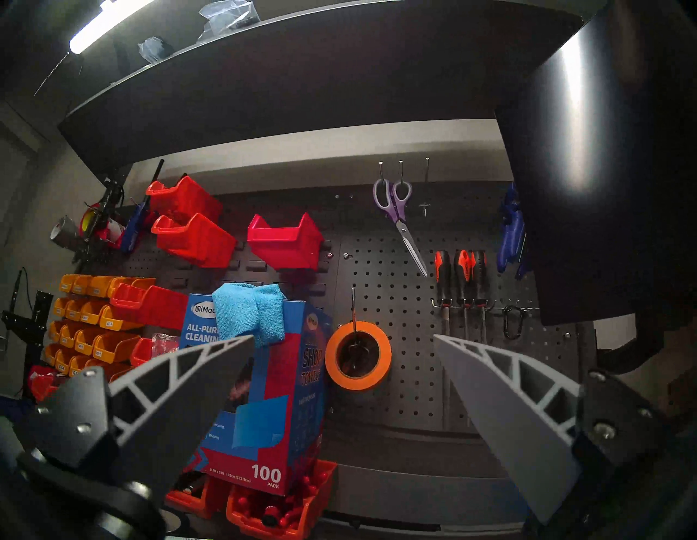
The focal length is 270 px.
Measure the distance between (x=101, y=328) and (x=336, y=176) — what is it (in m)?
0.789

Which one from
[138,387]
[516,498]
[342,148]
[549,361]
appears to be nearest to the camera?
[138,387]

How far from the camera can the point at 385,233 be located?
0.565 meters

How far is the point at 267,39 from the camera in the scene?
46.2 cm

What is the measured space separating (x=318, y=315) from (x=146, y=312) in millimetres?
334

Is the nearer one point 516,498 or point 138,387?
point 138,387

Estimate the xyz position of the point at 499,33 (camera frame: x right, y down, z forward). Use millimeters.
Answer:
(290, -438, 393)

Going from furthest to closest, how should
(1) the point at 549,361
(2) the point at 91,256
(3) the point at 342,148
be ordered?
1. (3) the point at 342,148
2. (2) the point at 91,256
3. (1) the point at 549,361

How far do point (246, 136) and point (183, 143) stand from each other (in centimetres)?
22.5

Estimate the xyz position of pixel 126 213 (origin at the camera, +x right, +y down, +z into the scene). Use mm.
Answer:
(-726, -182, 792)

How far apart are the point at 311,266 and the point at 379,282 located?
0.143 metres

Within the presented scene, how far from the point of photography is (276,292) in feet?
1.155

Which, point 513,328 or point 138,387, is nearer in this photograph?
point 138,387

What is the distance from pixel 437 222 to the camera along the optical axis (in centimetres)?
54.9

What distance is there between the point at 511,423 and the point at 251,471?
338mm

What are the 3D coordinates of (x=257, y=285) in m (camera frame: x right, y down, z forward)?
(-0.192, 0.039, 0.581)

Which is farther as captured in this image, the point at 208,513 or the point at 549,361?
the point at 549,361

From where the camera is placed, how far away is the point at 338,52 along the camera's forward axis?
487 millimetres

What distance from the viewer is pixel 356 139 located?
828 mm

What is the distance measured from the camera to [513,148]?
0.364 m

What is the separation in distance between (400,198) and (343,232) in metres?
0.148

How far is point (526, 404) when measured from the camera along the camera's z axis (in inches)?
2.29

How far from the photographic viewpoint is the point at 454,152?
0.734 m
